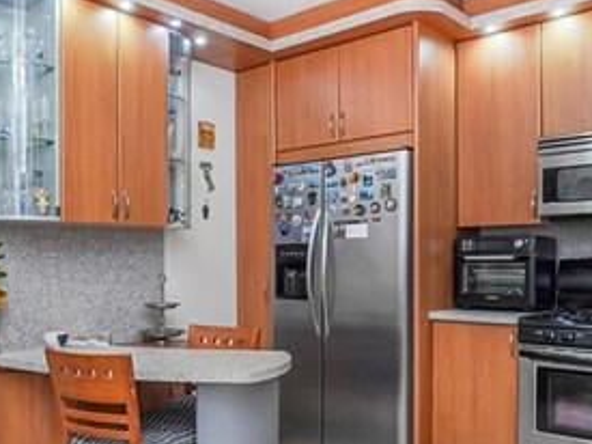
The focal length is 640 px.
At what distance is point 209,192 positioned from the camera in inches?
166

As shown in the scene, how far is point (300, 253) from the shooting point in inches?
156

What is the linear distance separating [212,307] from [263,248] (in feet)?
1.69

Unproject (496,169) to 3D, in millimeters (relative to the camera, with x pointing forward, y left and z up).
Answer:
(3783, -1129, 290)

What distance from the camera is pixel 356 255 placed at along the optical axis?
370 cm

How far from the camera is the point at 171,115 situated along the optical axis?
366cm

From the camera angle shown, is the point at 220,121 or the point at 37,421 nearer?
the point at 37,421

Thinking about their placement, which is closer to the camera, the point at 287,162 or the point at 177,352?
the point at 177,352

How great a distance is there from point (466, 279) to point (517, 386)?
68 centimetres

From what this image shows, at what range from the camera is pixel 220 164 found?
14.2 ft

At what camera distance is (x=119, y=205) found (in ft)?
10.6

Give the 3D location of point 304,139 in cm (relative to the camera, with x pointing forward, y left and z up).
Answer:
(405, -4, 51)

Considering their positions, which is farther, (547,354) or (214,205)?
(214,205)

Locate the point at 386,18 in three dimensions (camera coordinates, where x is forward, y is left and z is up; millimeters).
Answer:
(3540, -467, 1072)

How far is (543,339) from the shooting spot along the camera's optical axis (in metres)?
3.21

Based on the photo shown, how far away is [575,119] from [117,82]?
94.6 inches

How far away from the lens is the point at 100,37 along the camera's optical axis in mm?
3199

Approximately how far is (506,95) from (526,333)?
1.35 metres

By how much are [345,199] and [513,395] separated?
1.40m

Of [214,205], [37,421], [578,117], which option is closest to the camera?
[37,421]

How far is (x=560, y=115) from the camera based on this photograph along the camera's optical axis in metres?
3.58

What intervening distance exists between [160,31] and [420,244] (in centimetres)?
183

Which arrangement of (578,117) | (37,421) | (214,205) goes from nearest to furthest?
(37,421) < (578,117) < (214,205)
